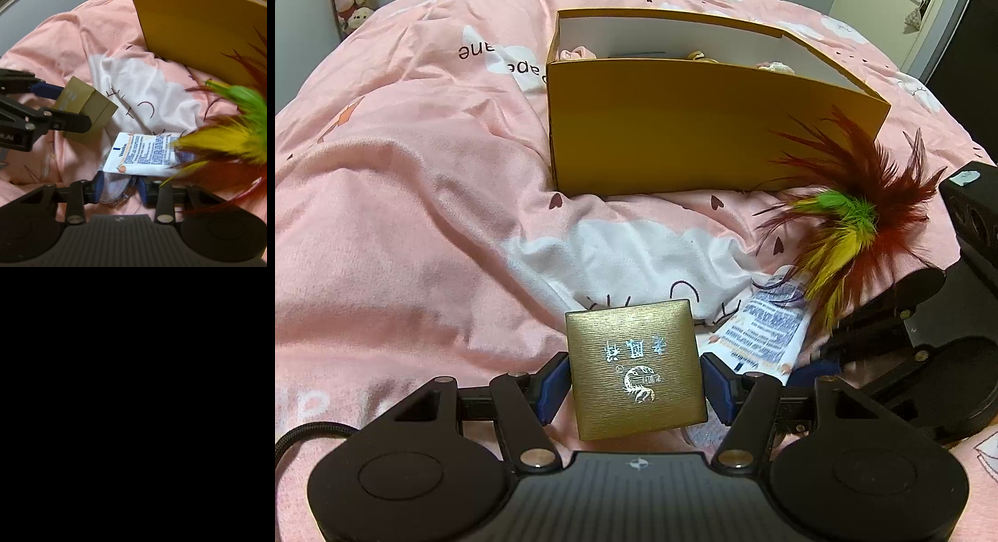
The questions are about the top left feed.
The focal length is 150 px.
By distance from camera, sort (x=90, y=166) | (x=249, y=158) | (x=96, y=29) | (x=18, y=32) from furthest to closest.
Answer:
1. (x=18, y=32)
2. (x=96, y=29)
3. (x=90, y=166)
4. (x=249, y=158)

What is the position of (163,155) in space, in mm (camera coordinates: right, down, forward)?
(24, 17, 117)

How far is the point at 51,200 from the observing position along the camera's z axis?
0.065m

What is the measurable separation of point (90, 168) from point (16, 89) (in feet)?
0.425

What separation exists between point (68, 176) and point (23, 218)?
12.5cm

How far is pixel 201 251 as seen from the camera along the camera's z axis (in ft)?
0.120

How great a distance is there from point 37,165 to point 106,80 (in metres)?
0.145

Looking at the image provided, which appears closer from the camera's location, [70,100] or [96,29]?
[70,100]

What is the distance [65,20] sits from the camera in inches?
7.89

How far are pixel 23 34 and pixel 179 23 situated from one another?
49.51 inches

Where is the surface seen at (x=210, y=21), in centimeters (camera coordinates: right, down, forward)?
(8.3, -11.5, 11.3)

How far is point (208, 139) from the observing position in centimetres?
8.5

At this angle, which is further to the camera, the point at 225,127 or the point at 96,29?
the point at 96,29

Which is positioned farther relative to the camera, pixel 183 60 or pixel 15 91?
pixel 183 60

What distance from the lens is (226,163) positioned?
78 millimetres

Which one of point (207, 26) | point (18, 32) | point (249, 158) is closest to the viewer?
point (249, 158)

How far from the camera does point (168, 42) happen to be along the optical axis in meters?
0.183

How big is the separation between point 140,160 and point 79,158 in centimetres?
9.1

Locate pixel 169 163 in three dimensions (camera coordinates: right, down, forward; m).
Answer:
(0.027, 0.022, 0.111)

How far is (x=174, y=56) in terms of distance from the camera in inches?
7.69

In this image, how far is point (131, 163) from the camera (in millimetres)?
115

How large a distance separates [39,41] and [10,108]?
178 mm

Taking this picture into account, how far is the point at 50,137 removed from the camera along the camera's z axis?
0.172 meters
